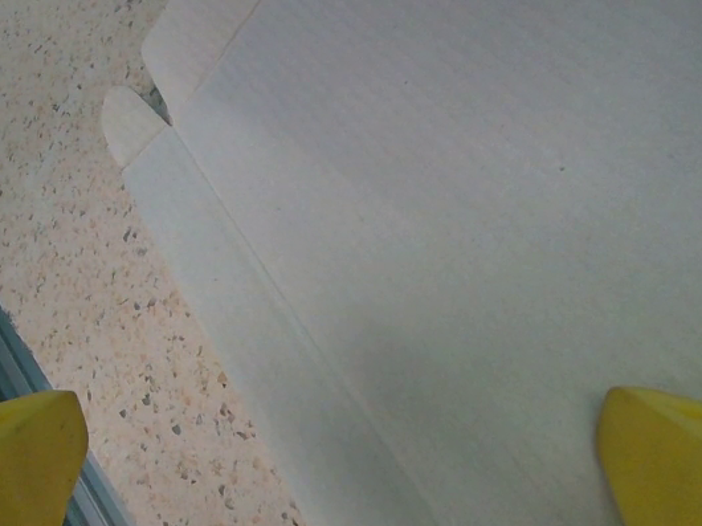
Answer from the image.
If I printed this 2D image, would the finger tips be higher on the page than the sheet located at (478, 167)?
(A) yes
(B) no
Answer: B
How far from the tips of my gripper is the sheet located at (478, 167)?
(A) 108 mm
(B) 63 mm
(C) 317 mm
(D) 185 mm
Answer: B
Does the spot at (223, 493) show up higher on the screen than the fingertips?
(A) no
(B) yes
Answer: A
